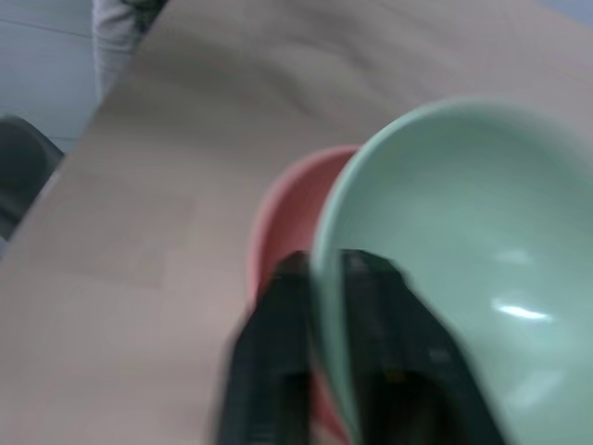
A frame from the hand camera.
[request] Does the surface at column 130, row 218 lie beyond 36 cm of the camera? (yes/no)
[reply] no
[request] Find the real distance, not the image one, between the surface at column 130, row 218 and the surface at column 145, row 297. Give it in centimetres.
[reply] 4.5 cm or so.
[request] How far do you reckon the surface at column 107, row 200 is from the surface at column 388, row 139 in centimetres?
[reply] Around 16.2 cm, point to point.
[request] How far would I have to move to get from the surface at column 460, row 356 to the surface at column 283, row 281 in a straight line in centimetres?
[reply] It comes to 3.5 cm.
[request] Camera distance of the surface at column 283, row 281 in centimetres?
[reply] Close to 7.5 cm.
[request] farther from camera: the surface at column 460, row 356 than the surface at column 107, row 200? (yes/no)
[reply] no
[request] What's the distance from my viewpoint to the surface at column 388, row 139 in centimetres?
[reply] The depth is 9.6 cm.
